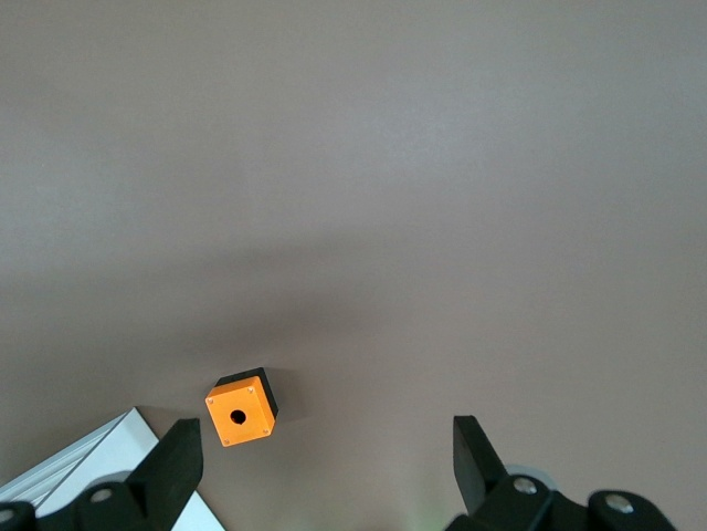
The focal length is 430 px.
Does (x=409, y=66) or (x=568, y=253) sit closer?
(x=409, y=66)

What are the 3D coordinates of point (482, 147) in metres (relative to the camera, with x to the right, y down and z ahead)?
(0.168, -0.160, 0.571)

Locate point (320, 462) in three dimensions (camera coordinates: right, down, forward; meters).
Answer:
(-0.056, 0.305, 0.665)

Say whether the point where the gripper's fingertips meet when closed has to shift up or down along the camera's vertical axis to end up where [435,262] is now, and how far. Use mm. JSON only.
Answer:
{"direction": "up", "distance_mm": 66}

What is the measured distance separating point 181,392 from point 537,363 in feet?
1.748

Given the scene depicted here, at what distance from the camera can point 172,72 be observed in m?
0.556

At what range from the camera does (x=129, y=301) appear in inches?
24.22

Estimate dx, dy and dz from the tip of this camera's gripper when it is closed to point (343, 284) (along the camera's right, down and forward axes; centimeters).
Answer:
(-0.8, -3.5, 44.5)

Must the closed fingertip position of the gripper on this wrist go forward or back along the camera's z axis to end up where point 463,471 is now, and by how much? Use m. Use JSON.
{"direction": "back", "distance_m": 0.024}

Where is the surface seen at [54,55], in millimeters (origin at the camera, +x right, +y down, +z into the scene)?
(-394, -276, 554)

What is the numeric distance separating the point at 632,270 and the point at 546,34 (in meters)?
0.341

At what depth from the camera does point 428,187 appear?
0.582 metres

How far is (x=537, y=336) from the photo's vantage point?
62.1 centimetres

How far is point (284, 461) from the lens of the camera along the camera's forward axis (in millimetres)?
665

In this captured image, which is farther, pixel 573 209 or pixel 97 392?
pixel 97 392

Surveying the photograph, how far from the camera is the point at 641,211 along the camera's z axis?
1.915 ft

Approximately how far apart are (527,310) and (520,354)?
68 millimetres

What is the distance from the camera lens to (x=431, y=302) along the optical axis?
61.3 cm

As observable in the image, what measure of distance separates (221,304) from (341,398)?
22.6 centimetres

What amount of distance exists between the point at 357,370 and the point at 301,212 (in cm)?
24.4

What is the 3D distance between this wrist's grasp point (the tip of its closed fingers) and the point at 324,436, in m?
0.533

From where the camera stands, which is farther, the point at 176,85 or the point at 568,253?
the point at 568,253

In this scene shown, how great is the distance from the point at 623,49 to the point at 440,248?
0.344m

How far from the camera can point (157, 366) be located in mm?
634

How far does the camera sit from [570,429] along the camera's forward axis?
2.129ft
